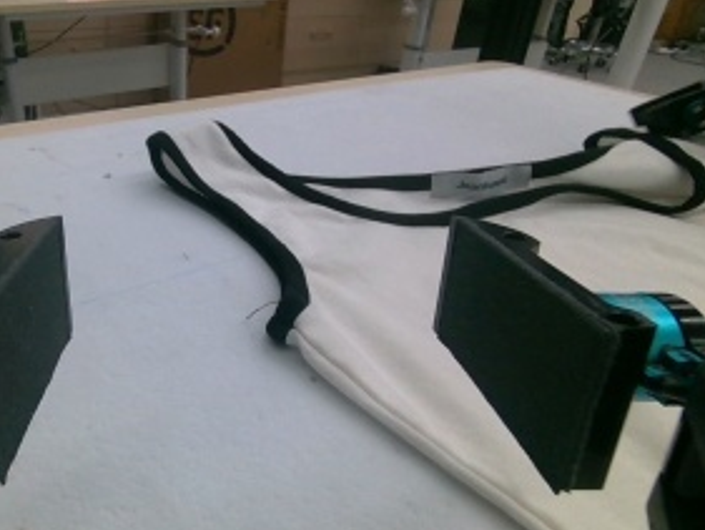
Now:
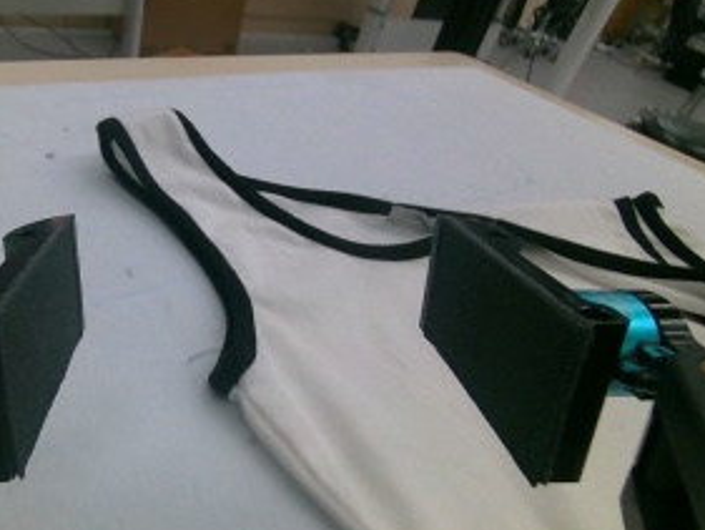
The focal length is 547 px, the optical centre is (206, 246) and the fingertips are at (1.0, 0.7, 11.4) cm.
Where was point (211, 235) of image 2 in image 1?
[260, 219]
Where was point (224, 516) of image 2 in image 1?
[291, 438]
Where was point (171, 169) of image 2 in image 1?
[218, 171]
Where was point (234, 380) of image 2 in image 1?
[289, 324]
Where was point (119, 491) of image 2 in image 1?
[189, 423]
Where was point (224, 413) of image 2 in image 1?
[285, 358]
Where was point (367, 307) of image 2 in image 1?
[416, 264]
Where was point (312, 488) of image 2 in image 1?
[374, 409]
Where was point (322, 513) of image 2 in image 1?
[388, 431]
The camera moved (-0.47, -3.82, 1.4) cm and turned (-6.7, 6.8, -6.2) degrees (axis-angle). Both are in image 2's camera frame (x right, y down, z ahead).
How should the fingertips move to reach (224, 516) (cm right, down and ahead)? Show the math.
Match in image 1: (291, 438)
Lens distortion: small
With the camera's turn undone = (291, 438) rotated by (6.7, -6.8, 6.2) degrees = (207, 372)
Disparity in y = 372 − 516 = -144 px
Pixels from centre = 372 − 246 = 126 px
Depth = (focal length × move down − pixels from centre × move ahead) ÷ disparity = (547 × (-3.82) − 126 × 1.4) ÷ (-144) = (-2089.54 − 176.4) ÷ (-144) = -2265.94 ÷ (-144) = 15.7 cm
Right of the camera = (x − centre x) × depth ÷ focal length = (224 − 206) × 15.7 ÷ 547 = 0.5 cm
Down from the camera = (y − centre y) × depth ÷ focal length = (516 − 246) × 15.7 ÷ 547 = 7.7 cm
Offset = (right, down, depth) − fingertips = (0.5, 7.7, 15.7) − (1.0, 0.7, 11.4) = (-0.5, 7.0, 4.3) cm
If I closed now, would that point be between the fingertips? no
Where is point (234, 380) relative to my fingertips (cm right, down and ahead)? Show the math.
Match in image 1: (289, 324)
Lens distortion: small
With the camera's turn undone = (289, 324) rotated by (6.7, -6.8, 6.2) degrees = (218, 264)
Disparity in y = 264 − 380 = -116 px
Pixels from centre = 264 − 246 = 18 px
Depth = (focal length × move down − pixels from centre × move ahead) ÷ disparity = (547 × (-3.82) − 18 × 1.4) ÷ (-116) = (-2089.54 − 25.2) ÷ (-116) = -2114.74 ÷ (-116) = 18.2 cm
Right of the camera = (x − centre x) × depth ÷ focal length = (234 − 206) × 18.2 ÷ 547 = 0.9 cm
Down from the camera = (y − centre y) × depth ÷ focal length = (380 − 246) × 18.2 ÷ 547 = 4.5 cm
Offset = (right, down, depth) − fingertips = (0.9, 4.5, 18.2) − (1.0, 0.7, 11.4) = (-0.1, 3.8, 6.8) cm
If I closed now, would that point be between the fingertips? no
